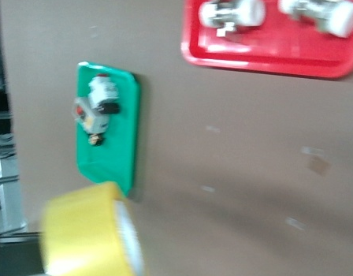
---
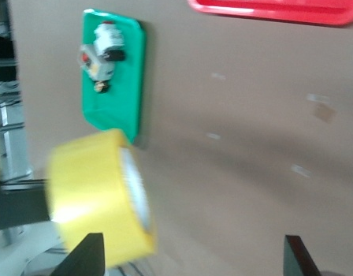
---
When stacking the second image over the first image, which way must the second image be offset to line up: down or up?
Down
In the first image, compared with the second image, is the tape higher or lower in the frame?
Lower
